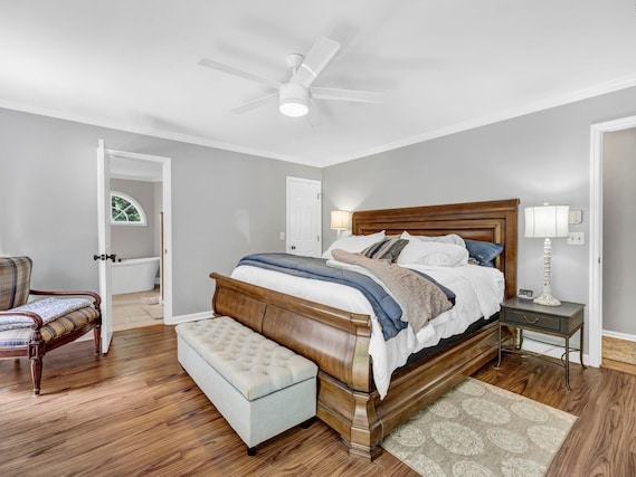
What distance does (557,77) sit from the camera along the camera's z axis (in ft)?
8.41

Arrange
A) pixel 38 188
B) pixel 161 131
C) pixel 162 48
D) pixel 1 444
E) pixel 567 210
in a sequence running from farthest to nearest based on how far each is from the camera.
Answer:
1. pixel 161 131
2. pixel 38 188
3. pixel 567 210
4. pixel 162 48
5. pixel 1 444

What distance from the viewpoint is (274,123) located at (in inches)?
140

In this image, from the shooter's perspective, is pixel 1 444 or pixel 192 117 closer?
pixel 1 444

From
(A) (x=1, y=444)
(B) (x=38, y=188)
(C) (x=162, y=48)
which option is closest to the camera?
(A) (x=1, y=444)

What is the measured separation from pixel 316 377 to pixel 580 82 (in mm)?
3228

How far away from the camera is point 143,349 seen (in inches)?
121

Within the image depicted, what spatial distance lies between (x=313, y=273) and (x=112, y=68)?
226 centimetres

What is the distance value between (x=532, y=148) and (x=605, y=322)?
2.25 metres

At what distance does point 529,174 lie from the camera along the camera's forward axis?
310cm

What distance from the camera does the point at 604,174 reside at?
354cm

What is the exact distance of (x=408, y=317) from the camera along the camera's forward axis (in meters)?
1.79

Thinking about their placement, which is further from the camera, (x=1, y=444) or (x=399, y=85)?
(x=399, y=85)

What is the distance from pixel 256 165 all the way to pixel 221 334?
9.97 ft

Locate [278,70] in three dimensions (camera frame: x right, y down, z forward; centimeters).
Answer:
(-31, -133, 240)

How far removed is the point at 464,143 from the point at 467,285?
1892 mm

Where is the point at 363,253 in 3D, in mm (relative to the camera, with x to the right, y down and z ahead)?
(520, 167, 3473)

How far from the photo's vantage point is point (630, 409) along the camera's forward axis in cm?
209

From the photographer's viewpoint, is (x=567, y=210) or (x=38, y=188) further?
(x=38, y=188)

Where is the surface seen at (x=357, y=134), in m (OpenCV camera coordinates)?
(0.50, -1.35, 3.95)

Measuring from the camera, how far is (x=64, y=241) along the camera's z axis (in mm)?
3205

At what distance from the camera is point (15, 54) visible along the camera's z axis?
215cm

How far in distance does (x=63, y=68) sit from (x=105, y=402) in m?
2.57
